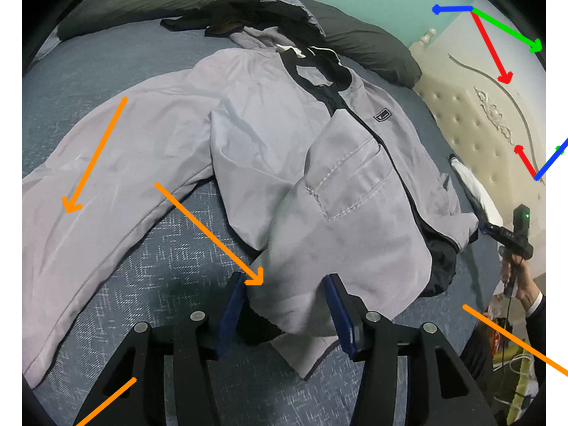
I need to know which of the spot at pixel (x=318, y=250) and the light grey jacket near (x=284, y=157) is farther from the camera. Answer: the light grey jacket near (x=284, y=157)
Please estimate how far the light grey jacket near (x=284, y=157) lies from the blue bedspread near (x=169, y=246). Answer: 14.4 cm
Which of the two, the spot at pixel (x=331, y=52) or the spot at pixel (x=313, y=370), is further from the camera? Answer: the spot at pixel (x=331, y=52)
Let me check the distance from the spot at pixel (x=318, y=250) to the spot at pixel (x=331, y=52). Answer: 66.4 cm
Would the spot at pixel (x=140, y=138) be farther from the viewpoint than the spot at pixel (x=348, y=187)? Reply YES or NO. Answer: YES
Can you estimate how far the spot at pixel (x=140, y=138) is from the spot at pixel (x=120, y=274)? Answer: 12.6 cm
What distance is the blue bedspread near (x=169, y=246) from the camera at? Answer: 14.2 cm
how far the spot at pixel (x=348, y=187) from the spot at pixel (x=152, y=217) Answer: 14.3 cm
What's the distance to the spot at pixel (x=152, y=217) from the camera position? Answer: 13.4 cm
